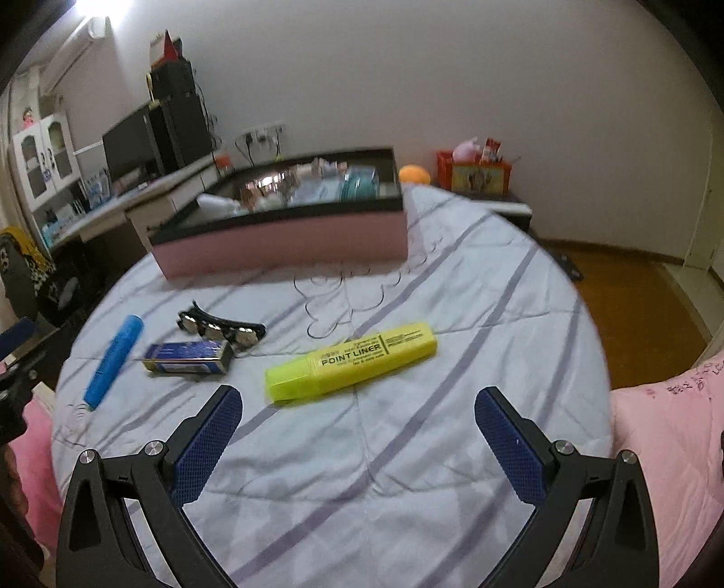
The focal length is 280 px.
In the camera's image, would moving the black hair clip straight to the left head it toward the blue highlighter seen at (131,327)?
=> yes
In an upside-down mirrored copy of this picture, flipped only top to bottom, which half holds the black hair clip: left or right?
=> left
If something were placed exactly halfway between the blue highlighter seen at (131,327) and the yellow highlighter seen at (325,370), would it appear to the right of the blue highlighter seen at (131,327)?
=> yes
